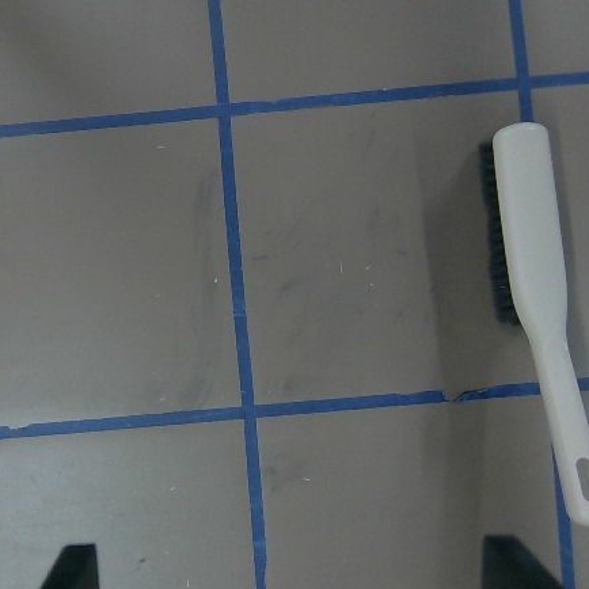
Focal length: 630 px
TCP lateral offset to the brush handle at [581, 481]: right 21.2 centimetres
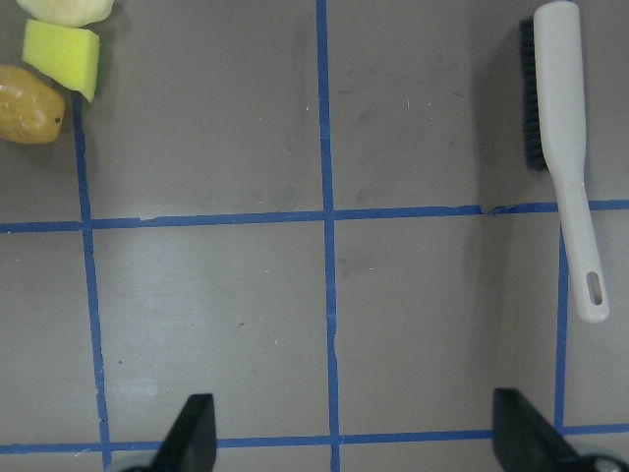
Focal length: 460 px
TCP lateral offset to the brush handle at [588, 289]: right 21.0 centimetres
